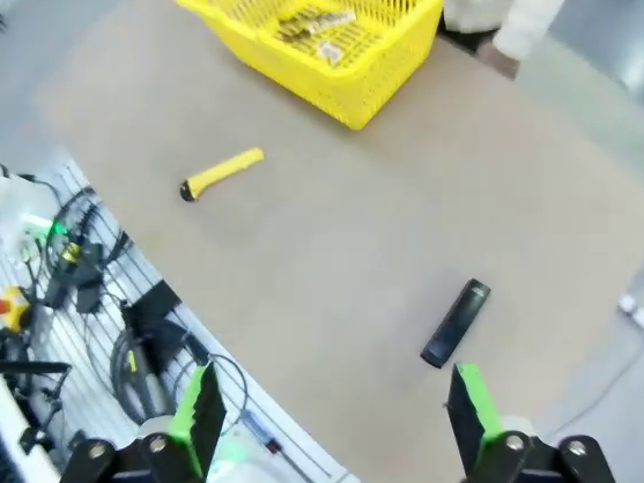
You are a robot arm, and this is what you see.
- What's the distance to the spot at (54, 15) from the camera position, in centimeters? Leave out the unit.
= 240.5
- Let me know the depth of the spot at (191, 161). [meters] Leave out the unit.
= 0.666
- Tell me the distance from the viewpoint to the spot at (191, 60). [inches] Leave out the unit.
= 28.6
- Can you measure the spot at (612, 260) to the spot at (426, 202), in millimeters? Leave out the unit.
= 287
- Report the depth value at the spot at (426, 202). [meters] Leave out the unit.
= 0.570
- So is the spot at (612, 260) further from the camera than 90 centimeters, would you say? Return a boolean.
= False
